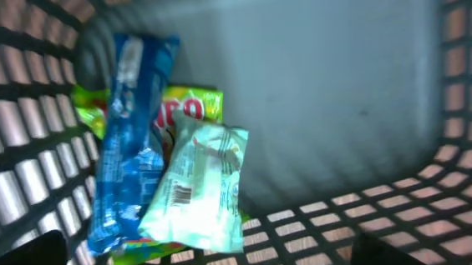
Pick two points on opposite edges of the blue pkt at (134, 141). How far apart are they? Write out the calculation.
Actual size: about 17.9 cm
Opposite edges: (119, 248), (149, 36)
Size in pixels = sqrt((149 - 119)^2 + (248 - 36)^2) = 214 px
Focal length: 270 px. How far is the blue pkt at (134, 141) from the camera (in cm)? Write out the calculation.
Depth = focal length * actual size / size in pixels = 270 * 17.9 / 214 = 22.6 cm
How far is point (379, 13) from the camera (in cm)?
27.1
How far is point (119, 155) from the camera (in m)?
0.205
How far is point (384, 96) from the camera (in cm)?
28.9
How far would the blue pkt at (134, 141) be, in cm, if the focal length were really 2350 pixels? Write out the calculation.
Depth = focal length * actual size / size in pixels = 2350 * 17.9 / 214 = 196.6 cm
